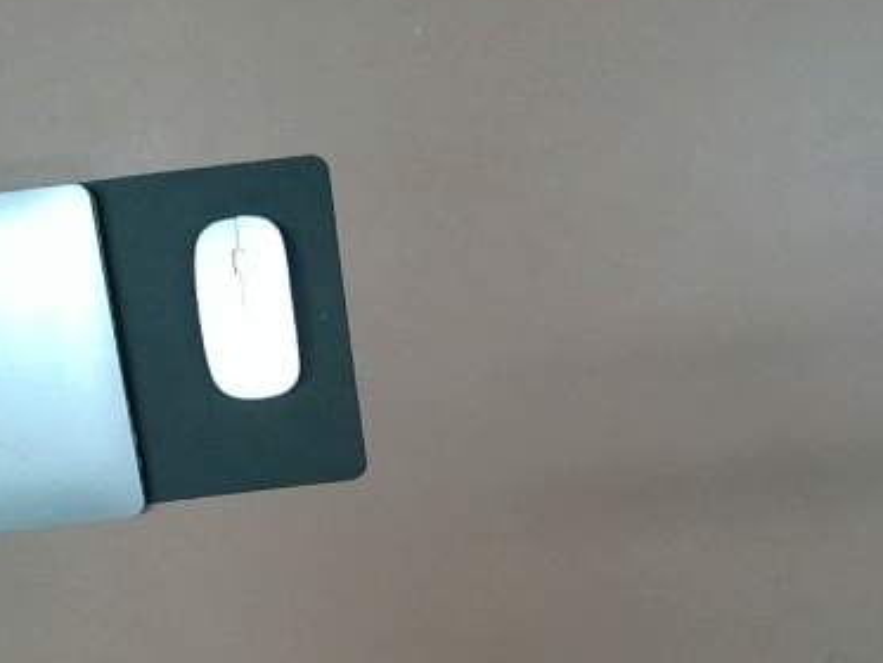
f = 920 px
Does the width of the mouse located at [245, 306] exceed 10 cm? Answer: no
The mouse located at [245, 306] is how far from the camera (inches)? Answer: Depth: 22.9 in.
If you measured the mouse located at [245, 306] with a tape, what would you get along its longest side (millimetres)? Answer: 113 mm.
